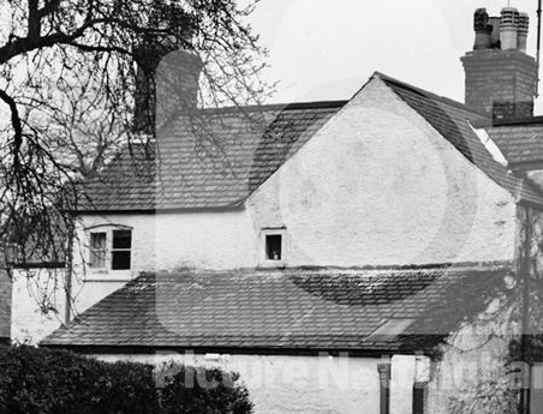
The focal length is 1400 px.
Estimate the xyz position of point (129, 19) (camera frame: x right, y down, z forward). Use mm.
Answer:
(-1835, -2423, 18224)

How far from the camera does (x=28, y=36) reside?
1814 centimetres

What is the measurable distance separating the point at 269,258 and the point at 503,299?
17.0 ft

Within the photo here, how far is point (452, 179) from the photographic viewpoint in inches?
997

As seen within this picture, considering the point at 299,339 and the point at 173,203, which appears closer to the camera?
the point at 299,339

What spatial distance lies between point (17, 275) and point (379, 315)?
33.2 feet

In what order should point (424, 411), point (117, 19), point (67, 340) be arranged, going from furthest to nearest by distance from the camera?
point (67, 340)
point (424, 411)
point (117, 19)

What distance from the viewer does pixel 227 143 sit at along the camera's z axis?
29.5 metres

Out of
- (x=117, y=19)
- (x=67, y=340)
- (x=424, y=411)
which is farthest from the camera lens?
(x=67, y=340)

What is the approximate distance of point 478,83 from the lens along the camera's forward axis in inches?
1227

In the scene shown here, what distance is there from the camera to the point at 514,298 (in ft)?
81.2

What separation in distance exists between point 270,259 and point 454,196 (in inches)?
165

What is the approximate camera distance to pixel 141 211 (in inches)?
1155

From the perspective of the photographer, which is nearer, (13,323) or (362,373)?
(362,373)

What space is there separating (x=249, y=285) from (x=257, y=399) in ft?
12.8

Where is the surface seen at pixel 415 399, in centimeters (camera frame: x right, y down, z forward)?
(222, 298, 2159)

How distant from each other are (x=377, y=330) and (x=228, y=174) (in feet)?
22.8

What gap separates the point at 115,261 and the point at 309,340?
765 cm

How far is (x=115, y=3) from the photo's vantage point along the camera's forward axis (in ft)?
59.3

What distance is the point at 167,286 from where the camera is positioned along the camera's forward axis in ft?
92.2

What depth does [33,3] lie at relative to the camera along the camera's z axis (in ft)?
59.4

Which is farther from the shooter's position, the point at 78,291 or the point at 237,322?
the point at 78,291

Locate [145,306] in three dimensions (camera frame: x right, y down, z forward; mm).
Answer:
(-2396, 1909, 27006)
